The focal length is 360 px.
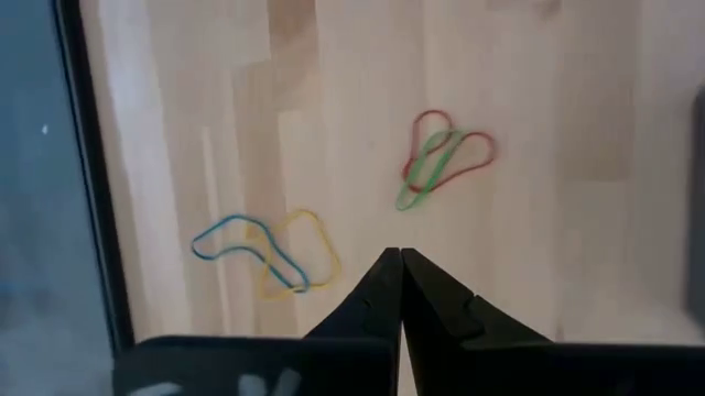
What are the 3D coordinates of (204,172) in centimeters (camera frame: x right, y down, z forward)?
(-15.9, -3.1, 37.4)

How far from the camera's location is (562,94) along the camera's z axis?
0.26m

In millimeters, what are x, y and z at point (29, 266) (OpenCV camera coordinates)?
(-457, 91, 494)

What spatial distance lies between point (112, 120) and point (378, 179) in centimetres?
32.3

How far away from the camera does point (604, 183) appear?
0.26 m

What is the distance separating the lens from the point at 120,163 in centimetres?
41.4

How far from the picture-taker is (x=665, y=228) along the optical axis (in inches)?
9.70

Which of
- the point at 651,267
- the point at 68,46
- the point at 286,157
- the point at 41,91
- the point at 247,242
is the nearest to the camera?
the point at 651,267

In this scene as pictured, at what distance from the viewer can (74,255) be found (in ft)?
1.47

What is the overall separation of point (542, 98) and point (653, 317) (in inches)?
7.05

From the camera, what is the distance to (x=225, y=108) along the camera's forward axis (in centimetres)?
35.4

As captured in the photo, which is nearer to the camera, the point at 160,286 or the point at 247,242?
the point at 247,242

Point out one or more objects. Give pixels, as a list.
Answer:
- red-and-green rubber bands (443, 156)

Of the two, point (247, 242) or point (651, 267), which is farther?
point (247, 242)

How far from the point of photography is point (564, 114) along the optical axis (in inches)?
10.11

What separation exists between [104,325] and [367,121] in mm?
421

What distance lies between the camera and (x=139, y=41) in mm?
377

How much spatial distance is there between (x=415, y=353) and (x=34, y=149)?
1.875ft
